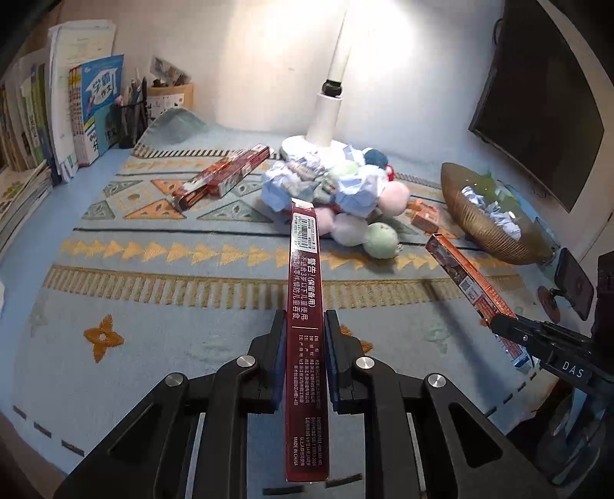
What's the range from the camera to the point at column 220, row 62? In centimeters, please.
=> around 32.2 cm
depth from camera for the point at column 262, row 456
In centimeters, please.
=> around 10.8 cm
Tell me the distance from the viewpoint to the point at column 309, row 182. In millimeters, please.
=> around 250 mm
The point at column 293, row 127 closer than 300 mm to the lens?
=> no
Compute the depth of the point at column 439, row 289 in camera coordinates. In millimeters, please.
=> around 238 mm
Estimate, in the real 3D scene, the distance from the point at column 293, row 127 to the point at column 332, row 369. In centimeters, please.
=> around 49.3 cm
